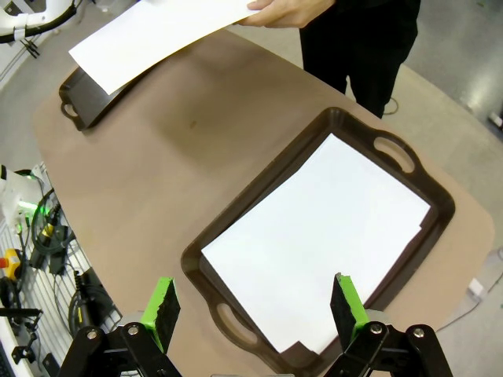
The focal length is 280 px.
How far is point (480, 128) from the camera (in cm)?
125.0
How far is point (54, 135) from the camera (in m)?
0.673
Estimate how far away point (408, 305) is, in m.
0.383
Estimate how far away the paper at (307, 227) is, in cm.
46.1
